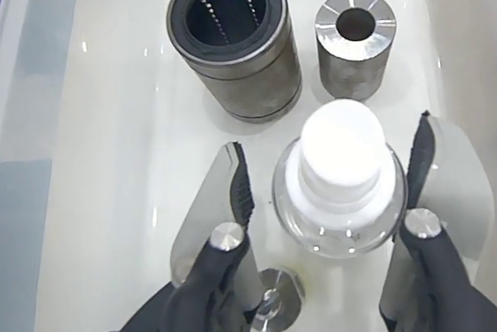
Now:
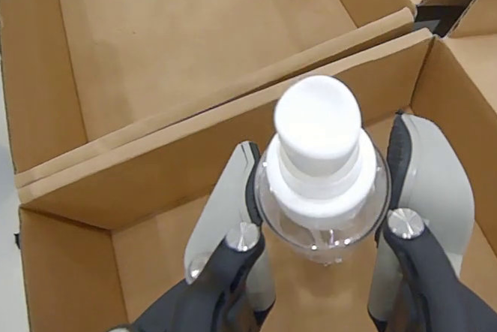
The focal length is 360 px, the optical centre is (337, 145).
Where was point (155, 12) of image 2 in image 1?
out of view
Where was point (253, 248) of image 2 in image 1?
on the gripper
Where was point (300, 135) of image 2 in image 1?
moved
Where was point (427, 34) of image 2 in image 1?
out of view
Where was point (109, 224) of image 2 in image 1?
out of view
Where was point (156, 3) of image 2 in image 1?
out of view
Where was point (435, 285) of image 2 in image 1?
on the gripper
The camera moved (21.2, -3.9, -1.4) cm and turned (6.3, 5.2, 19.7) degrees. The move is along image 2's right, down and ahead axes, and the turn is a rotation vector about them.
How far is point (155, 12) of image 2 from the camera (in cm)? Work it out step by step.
In image 1: out of view, so can't triangulate
Depth by eye ≈ 27.5 cm
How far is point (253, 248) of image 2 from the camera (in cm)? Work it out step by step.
In image 1: it moves with the camera, so can't triangulate
Depth by eye ≈ 8.6 cm
